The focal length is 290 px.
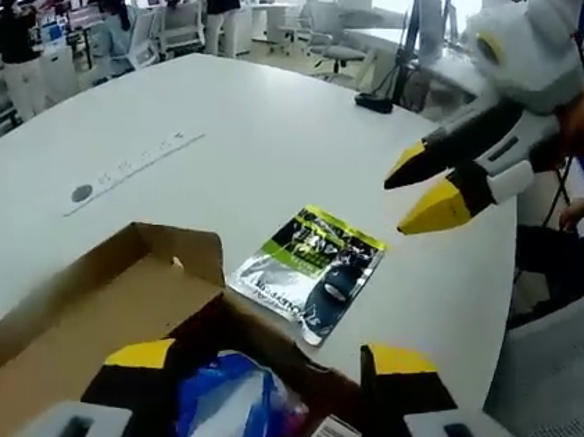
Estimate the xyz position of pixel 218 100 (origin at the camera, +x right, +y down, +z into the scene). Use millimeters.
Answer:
(-169, -275, 628)

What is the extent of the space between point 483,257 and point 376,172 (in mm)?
218

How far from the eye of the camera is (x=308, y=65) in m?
3.199

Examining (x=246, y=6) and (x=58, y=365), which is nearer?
(x=58, y=365)

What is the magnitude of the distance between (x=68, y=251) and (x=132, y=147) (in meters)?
0.247

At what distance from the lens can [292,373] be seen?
189mm

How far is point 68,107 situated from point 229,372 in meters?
0.868

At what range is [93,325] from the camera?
199 mm

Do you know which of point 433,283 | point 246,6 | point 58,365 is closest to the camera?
point 58,365

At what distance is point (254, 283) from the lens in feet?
0.985

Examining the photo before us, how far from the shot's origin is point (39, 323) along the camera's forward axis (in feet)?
0.648

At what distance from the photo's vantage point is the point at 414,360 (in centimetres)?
9.4

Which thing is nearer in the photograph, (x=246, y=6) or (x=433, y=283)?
(x=433, y=283)

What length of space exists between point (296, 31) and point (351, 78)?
1.504m

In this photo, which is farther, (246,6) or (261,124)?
(246,6)

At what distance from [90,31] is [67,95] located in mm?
721

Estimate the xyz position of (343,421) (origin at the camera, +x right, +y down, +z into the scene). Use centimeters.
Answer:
(3.7, 13.6, 16.0)

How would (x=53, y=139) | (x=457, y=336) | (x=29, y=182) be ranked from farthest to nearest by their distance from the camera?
(x=53, y=139)
(x=29, y=182)
(x=457, y=336)

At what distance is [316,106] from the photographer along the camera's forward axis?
637 mm

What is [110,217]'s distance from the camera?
34.8 centimetres

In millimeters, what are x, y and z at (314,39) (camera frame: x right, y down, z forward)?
(241, -1722, 2445)

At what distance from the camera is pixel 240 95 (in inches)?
25.97

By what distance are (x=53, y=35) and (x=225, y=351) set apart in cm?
538.5
